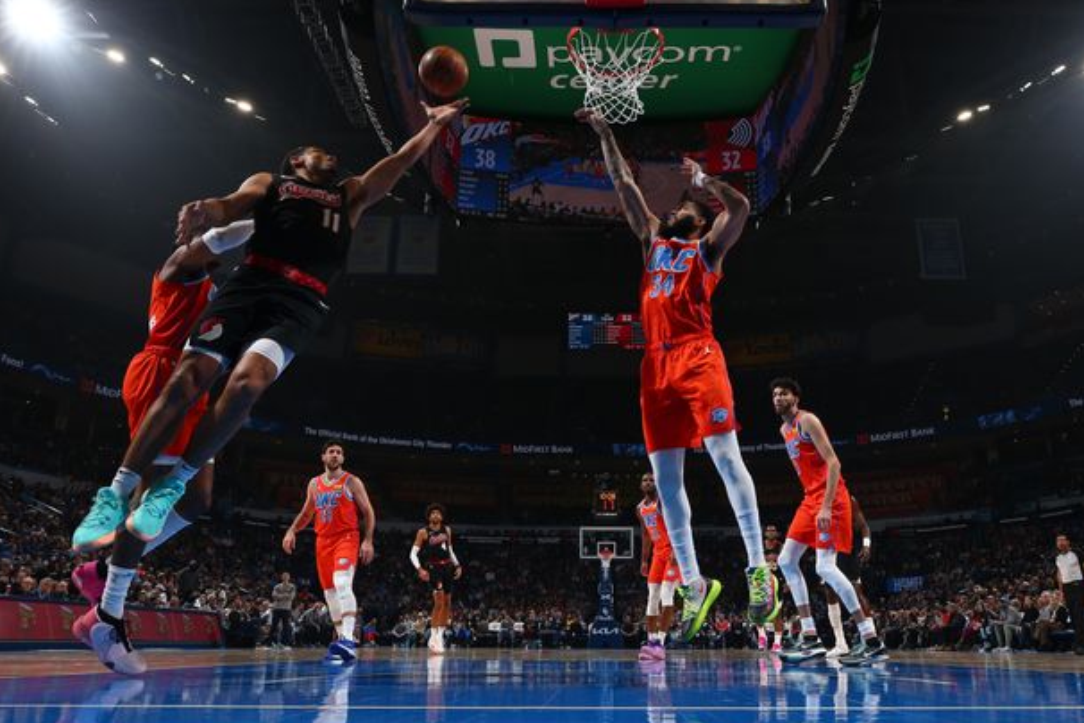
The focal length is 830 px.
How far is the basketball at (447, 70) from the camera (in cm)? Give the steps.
Opposite edges: (443, 45), (443, 103)
Actual size ≈ 33.5 cm
Size in pixels = 103 - 45 = 58 px
Depth = focal length · actual size / size in pixels = 830 · 33.5 / 58 = 479.4 cm
